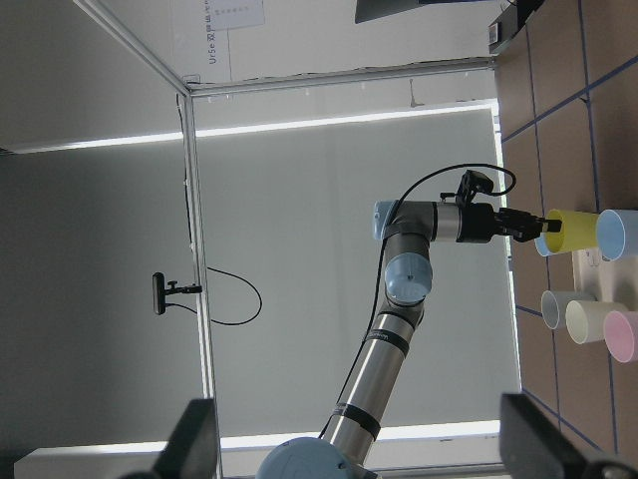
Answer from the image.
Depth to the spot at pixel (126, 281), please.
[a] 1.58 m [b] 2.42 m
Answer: [b]
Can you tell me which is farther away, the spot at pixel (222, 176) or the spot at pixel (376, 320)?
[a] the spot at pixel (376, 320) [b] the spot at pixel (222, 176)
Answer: [b]
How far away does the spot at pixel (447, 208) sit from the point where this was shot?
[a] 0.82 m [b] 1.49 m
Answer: [a]
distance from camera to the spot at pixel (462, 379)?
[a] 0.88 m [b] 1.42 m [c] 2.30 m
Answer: [c]
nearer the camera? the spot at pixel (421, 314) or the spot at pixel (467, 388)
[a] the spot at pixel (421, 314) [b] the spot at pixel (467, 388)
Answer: [a]
